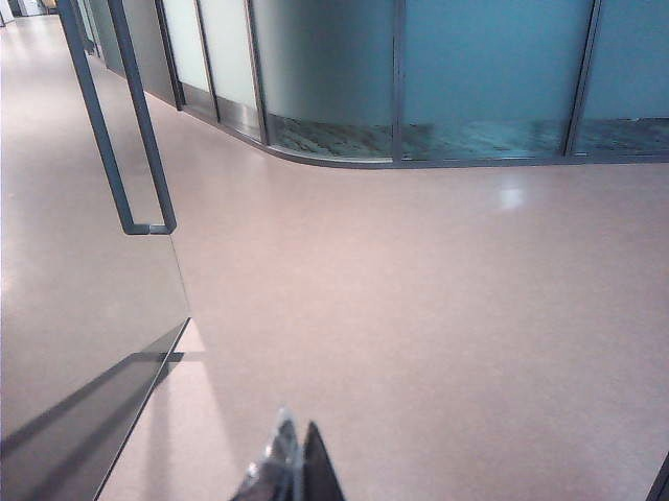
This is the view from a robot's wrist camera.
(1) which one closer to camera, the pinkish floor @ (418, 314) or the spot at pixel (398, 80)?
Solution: The pinkish floor @ (418, 314).
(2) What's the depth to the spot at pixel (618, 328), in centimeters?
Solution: 142.1 centimeters.
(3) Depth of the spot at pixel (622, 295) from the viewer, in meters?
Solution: 1.552 meters.
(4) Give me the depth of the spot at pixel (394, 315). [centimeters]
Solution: 153.8 centimeters.
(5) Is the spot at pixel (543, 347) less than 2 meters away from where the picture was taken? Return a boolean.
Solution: True
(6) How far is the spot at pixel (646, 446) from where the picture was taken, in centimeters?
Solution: 106.2 centimeters.
